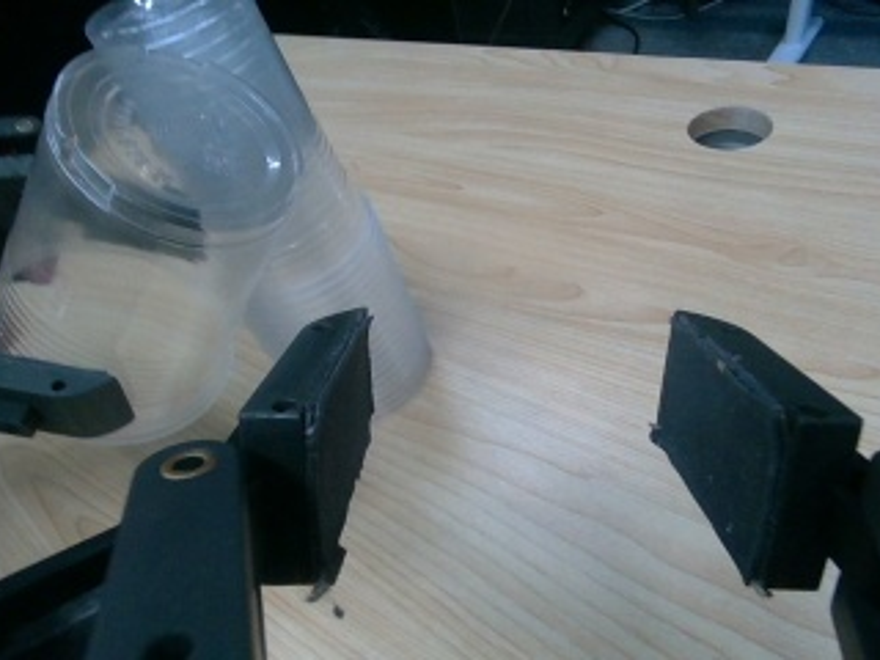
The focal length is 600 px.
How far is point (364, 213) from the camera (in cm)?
23.6
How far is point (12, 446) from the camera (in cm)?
32.7
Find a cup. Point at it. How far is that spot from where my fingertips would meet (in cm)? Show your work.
Where the fingertips would meet: pixel (505, 364), depth ≈ 11.2 cm
Cup: pixel (158, 196), depth ≈ 11.4 cm
Ahead = object depth − fingertip depth = 11.4 − 11.2 = 0.2 cm
Right of the fingertips ≈ -6.6 cm
Down from the fingertips ≈ -3.2 cm
Distance = √(ahead² + right² + down²) = √(0.2² + (-6.6)² + (-3.2)²) = 7.3 cm
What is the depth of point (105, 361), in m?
0.15
